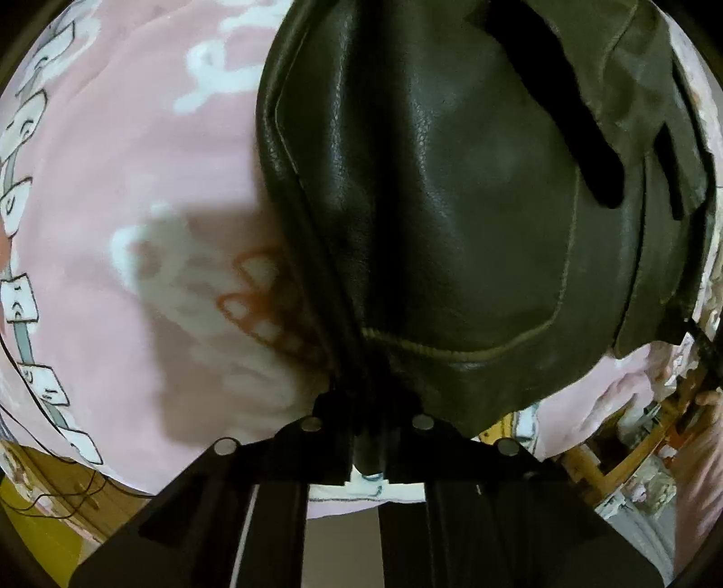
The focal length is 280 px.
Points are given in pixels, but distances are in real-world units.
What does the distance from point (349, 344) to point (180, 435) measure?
101 millimetres

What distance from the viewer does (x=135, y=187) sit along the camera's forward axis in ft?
0.23

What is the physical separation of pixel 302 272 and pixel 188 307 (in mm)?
48

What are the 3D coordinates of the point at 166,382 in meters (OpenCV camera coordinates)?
(-0.086, 0.038, 0.096)

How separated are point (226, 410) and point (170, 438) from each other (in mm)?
42

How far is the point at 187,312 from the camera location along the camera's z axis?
9.2 cm

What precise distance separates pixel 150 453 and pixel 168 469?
0.052 ft

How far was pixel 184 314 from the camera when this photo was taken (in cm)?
9.2

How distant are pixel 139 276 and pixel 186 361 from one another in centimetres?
4.0

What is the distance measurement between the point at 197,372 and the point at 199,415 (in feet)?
0.08

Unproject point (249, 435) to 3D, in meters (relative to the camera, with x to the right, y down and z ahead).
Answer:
(-0.054, 0.066, 0.114)

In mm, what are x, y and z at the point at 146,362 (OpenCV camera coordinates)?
(-93, 28, 90)

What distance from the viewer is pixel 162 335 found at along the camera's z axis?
91 mm

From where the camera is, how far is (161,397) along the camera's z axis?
0.10 m

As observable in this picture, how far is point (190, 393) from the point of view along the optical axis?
10.1 centimetres

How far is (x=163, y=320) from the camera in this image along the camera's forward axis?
89mm

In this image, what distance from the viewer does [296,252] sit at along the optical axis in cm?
9.0

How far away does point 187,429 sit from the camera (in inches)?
4.13
